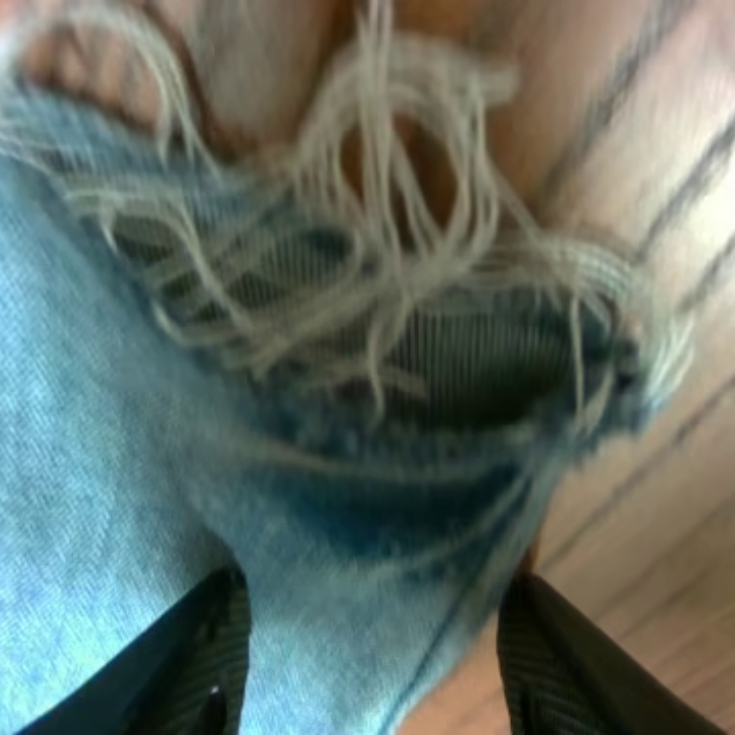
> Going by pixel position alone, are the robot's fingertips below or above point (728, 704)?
In the picture, the robot's fingertips are above point (728, 704).
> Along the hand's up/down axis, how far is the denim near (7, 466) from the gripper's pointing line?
I'd say 2.3 centimeters up.
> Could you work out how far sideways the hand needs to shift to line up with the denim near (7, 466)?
Something like 4.8 centimeters to the left.
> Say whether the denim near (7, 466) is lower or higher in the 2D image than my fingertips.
The denim near (7, 466) is higher in the 2D image.
